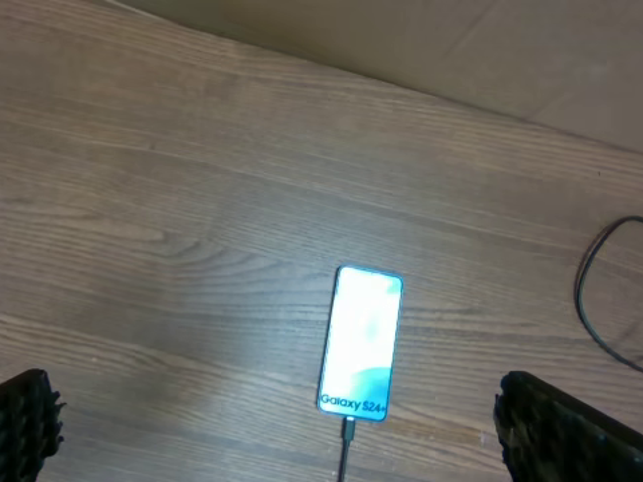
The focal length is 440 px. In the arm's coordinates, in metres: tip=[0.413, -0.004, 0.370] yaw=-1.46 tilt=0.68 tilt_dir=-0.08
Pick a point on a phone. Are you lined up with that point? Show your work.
Phone: pixel (369, 288)
Where the gripper would land if lowered vertically: (211, 347)
Offset right in the image ≈ 0.172 m
Offset up in the image ≈ 0.065 m
Image right, in the arm's axes = (cos(yaw), sin(yaw)) = (cos(-1.46), sin(-1.46)) = (0.111, -0.994)
Image up, in the arm's axes = (-sin(yaw), cos(yaw)) = (0.994, 0.111)
Move = offset right × image right + offset up × image up = 0.172 × (0.111, -0.994) + 0.065 × (0.994, 0.111) = (0.084, -0.164) m
Goal = tip + move = (0.413, -0.004) + (0.084, -0.164) = (0.497, -0.168) m
Length of the move = √(0.084² + (-0.164)²) = 0.184 m
Lined up (within 0.02 m)? 0.184 ≥ 0.02, so no
